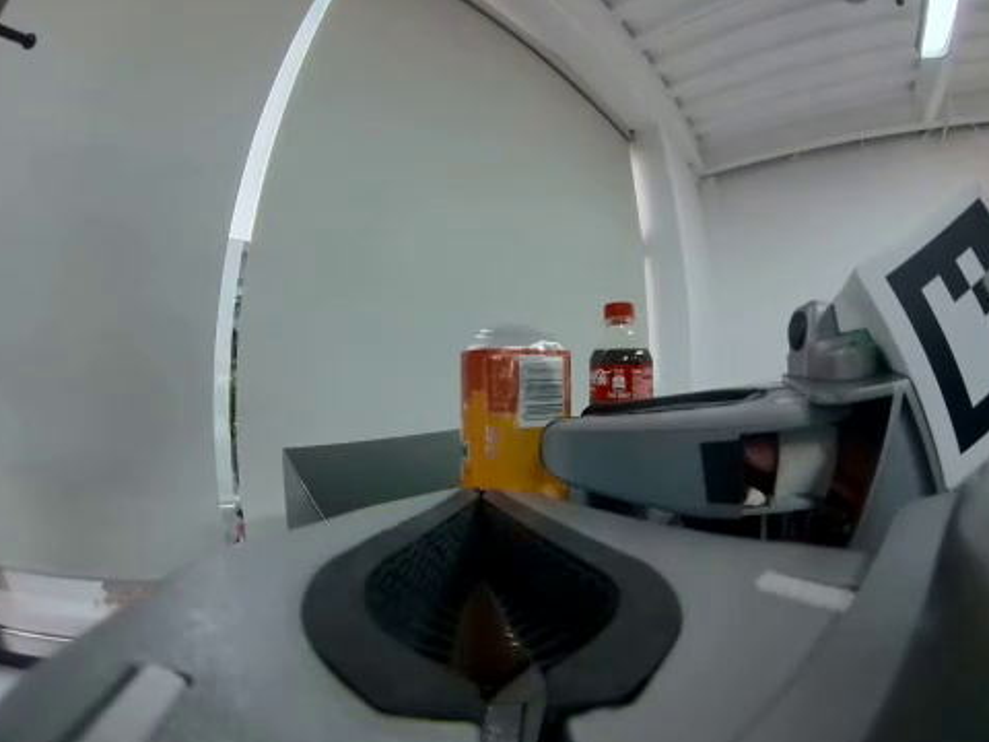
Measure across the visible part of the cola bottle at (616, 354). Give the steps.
Physical size ≈ 5.4 cm
Edge pixels: (592, 354), (650, 354)
Size in the image = 650 - 592 = 58 px
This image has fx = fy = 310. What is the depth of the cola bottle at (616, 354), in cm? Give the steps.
Distance = focal length · physical size / size in the image = 310 · 5.4 / 58 = 28.9 cm
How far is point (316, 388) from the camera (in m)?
0.549
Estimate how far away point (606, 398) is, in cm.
26.9
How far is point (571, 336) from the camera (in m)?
1.079
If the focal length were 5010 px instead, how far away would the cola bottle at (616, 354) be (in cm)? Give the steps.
Distance = focal length · physical size / size in the image = 5010 · 5.4 / 58 = 466.4 cm
